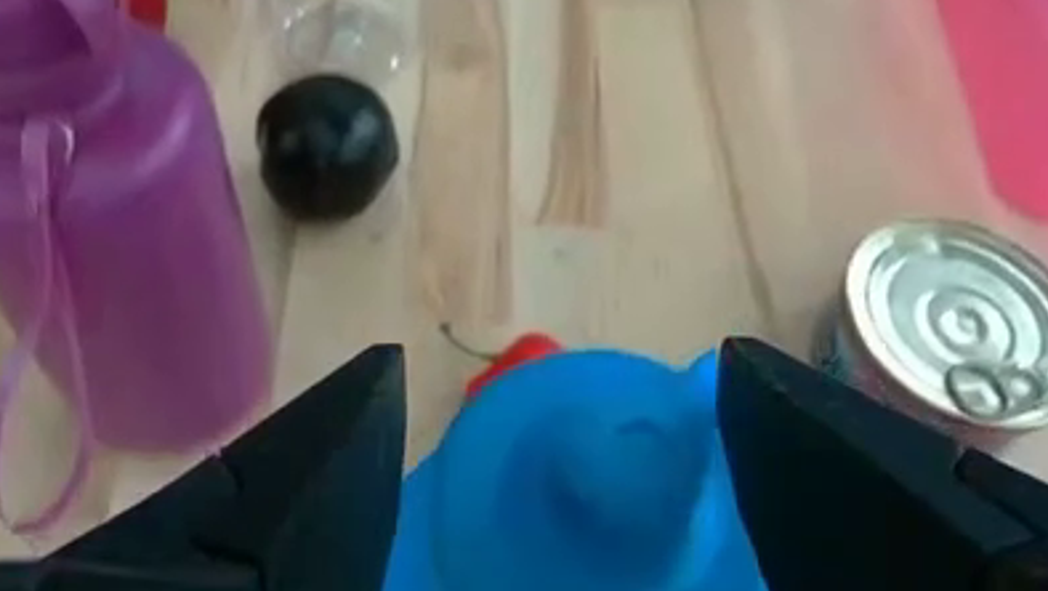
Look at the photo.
To narrow the gap between the dark fruit at (323, 129) and the bottle at (62, 145) by nudging only the bottle at (62, 145), which side of the bottle at (62, 145) do you touch, left or right, in the camera's view?
Answer: Left.
Which of the dark fruit at (323, 129) or the bottle at (62, 145) would a ball rolled straight from the camera at constant speed take longer to hit, if aimed at each in turn?
Answer: The dark fruit.
Suppose the camera were aimed squarely at the dark fruit at (323, 129). Which way, right or left, should it pan to center the bottle at (62, 145)?
Answer: Left.
If something moved straight from the lens to each object at the same pace, which trip, to the dark fruit at (323, 129) or the bottle at (62, 145), would be slower?
Answer: The dark fruit.
